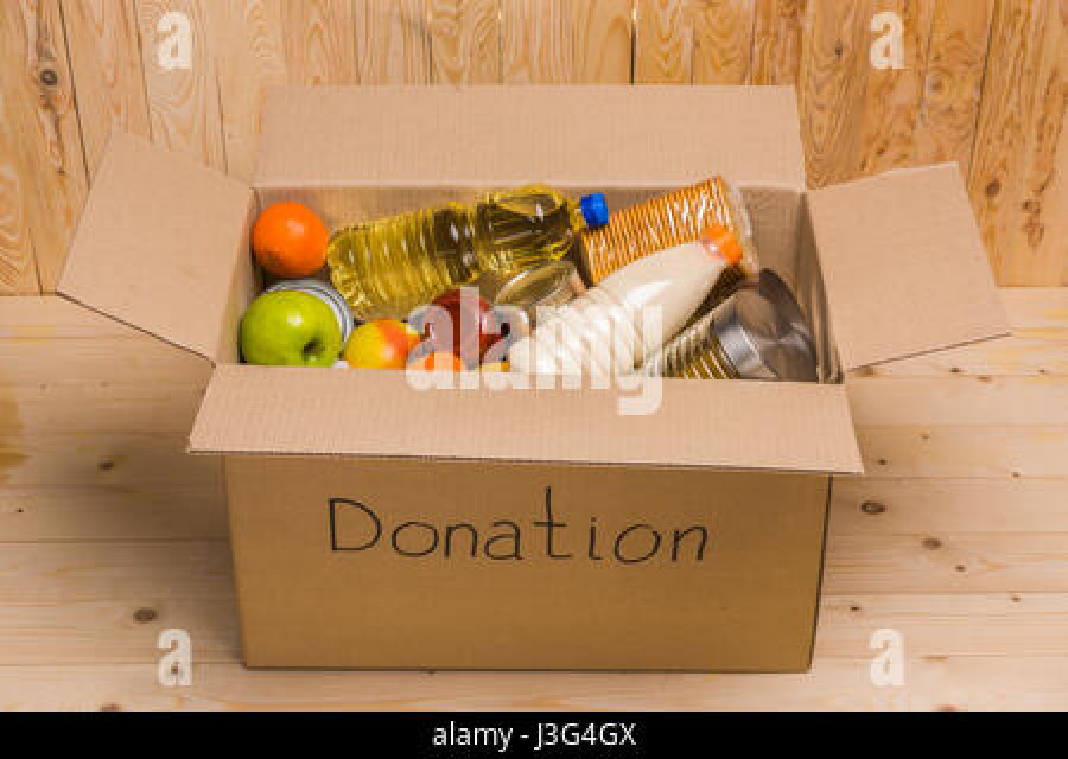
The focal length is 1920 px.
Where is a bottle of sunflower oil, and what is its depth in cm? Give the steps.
Position in the image: (454, 247)
Edge pixels: (333, 281), (606, 205)
Span in pixels = sqrt((606 - 333)^2 + (281 - 205)^2) = 283 px
Real span: about 23.3 cm
Distance from the camera = focal length * real span / span in pixels = 1920 * 23.3 / 283 = 158.1 cm
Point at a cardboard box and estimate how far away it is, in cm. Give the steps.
Position in the image: (530, 466)
Edge pixels: (60, 288), (1000, 330)
Span in pixels = sqrt((1000 - 60)^2 + (330 - 288)^2) = 941 px
Real span: about 68.1 cm
Distance from the camera = focal length * real span / span in pixels = 1920 * 68.1 / 941 = 139.0 cm
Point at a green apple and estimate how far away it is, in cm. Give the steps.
Position in the image: (290, 330)
Edge pixels: (243, 326), (340, 337)
Span in pixels = sqrt((340 - 243)^2 + (337 - 326)^2) = 98 px
Real span: about 7.5 cm
Distance from the camera = focal length * real span / span in pixels = 1920 * 7.5 / 98 = 146.9 cm
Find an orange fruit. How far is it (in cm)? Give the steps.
Position in the image: (290, 240)
Edge pixels: (259, 217), (321, 266)
Span in pixels = sqrt((321 - 259)^2 + (266 - 217)^2) = 79 px
Real span: about 6.3 cm
Distance from the camera = focal length * real span / span in pixels = 1920 * 6.3 / 79 = 153.1 cm
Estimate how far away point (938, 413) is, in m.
1.80
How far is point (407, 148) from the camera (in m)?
1.57
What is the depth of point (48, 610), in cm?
152.7
